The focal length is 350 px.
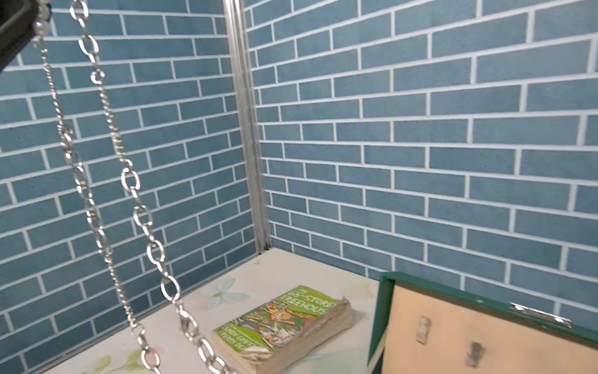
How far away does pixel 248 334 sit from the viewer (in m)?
0.53

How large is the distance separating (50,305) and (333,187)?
1.968ft

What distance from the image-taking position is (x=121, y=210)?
0.67 metres

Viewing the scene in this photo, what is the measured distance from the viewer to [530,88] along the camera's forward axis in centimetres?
52.4

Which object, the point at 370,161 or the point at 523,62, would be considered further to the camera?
the point at 370,161

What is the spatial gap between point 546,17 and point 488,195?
22.9 centimetres

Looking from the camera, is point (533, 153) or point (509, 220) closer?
point (533, 153)

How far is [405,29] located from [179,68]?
44.7 cm

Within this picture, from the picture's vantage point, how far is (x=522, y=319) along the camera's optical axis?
273 millimetres

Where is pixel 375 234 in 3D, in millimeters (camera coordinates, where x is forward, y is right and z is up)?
(738, 149, -92)

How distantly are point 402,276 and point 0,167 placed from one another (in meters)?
0.61

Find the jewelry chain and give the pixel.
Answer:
[140, 215]

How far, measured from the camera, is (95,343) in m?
0.62

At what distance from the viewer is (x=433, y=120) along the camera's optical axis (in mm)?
611

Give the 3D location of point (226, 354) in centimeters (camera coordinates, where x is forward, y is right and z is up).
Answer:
(52.9, -11.6, -24.7)

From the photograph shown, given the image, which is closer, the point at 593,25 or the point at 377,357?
the point at 377,357

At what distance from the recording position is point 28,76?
0.53 meters

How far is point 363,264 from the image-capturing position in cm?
77.5
